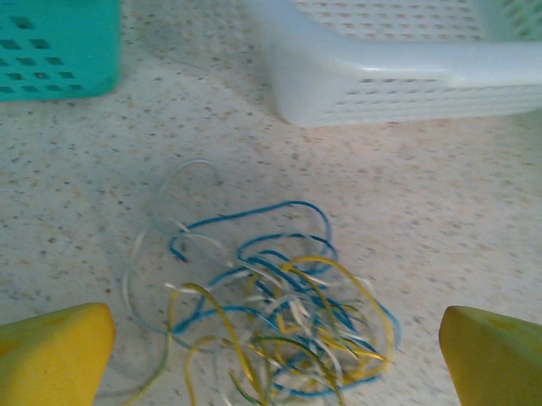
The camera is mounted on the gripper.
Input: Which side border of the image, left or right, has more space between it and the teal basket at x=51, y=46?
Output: Right.
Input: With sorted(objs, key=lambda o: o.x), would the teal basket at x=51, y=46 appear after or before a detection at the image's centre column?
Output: Before.
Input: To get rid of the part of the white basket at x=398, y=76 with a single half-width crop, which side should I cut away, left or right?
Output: Right.
